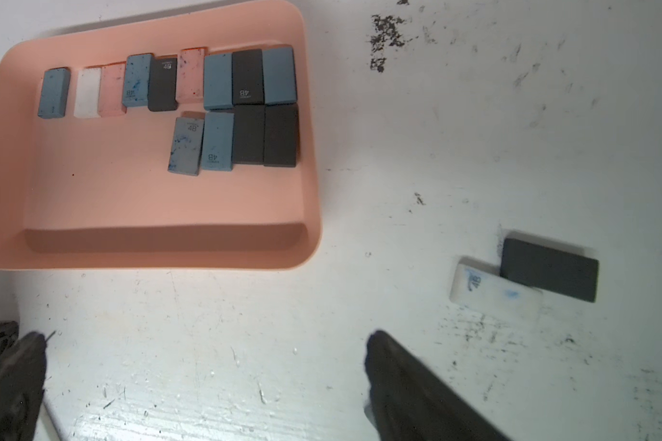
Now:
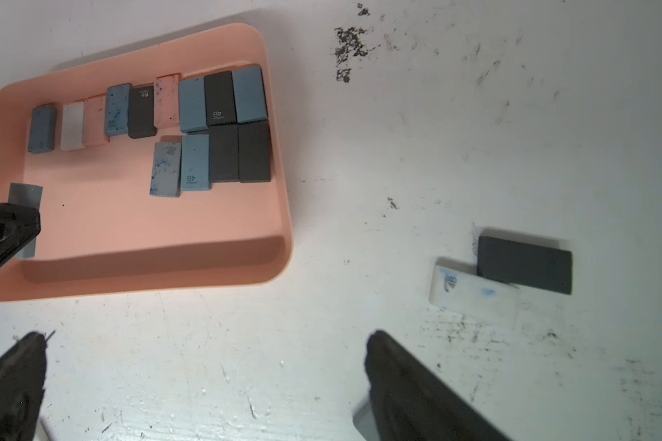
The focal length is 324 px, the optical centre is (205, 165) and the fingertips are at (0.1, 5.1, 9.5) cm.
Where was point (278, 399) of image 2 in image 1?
[288, 386]
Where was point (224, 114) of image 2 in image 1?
[252, 94]
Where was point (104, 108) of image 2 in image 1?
[122, 77]
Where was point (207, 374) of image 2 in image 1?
[217, 357]
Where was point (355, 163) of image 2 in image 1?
[383, 156]
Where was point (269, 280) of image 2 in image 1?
[287, 267]
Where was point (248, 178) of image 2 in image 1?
[273, 162]
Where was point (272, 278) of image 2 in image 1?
[291, 265]
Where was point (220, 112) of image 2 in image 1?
[247, 91]
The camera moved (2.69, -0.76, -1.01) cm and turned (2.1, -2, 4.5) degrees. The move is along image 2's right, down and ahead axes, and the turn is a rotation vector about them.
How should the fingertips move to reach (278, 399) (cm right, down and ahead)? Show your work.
Match in image 1: (288, 386)
Lens distortion: small
Without the rotation = (288, 386) rotated by (-2.1, 2, -4.5) degrees = (321, 398)
Shift in x = 321 - 278 = 43 px
Pixels from centre = 321 - 205 = 116 px
Depth = (focal length * move right - pixels from centre * move ahead) / shift = (324 * 2.69 - 116 * (-1.01)) / 43 = (871.56 - (-117.16)) / 43 = 988.72 / 43 = 23.0 cm
Right of the camera ≈ 5.2 cm
Down from the camera ≈ 15.5 cm
From the fingertips = (right, down, depth) - fingertips = (5.2, 15.5, 23.0) - (0.1, 5.1, 9.5) = (5.1, 10.4, 13.5) cm
Between the fingers? no
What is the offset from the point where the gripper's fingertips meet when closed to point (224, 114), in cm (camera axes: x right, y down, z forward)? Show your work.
Match in image 1: (252, 94)
Lens distortion: small
Without the rotation = (252, 94) rotated by (-2.1, 2, -4.5) degrees = (258, 102)
Shift in x = 258 - 224 = 34 px
Pixels from centre = 258 - 205 = 53 px
Depth = (focal length * move right - pixels from centre * move ahead) / shift = (324 * 2.69 - 53 * (-1.01)) / 34 = (871.56 - (-53.53)) / 34 = 925.09 / 34 = 27.2 cm
Right of the camera ≈ 1.6 cm
Down from the camera ≈ -4.0 cm
From the fingertips = (right, down, depth) - fingertips = (1.6, -4.0, 27.2) - (0.1, 5.1, 9.5) = (1.5, -9.1, 17.7) cm
Between the fingers? no
